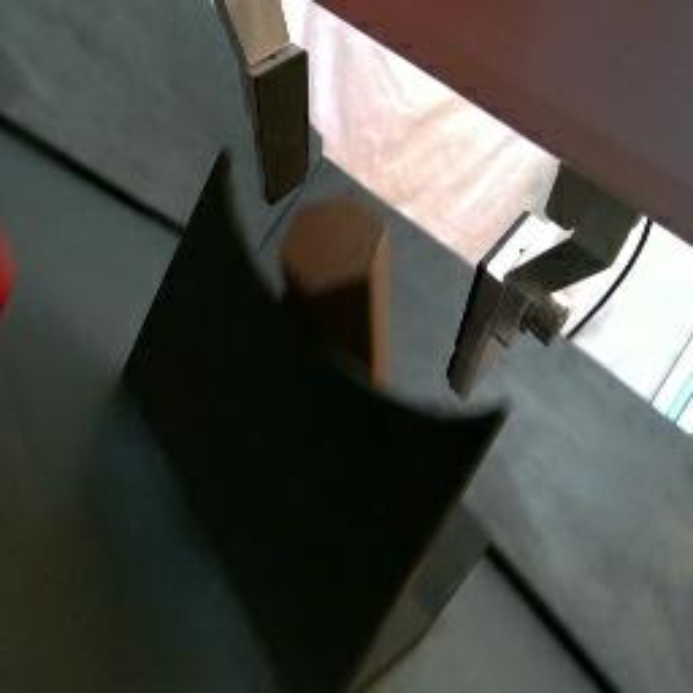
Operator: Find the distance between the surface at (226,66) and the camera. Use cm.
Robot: about 45.4 cm
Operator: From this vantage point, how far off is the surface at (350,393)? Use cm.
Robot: about 11.1 cm
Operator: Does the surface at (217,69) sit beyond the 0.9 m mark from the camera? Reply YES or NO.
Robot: NO
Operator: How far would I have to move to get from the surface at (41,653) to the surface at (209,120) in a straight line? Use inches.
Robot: about 16.4 in
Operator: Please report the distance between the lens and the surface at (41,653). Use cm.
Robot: about 7.7 cm
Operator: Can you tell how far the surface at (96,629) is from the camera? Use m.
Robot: about 0.087 m
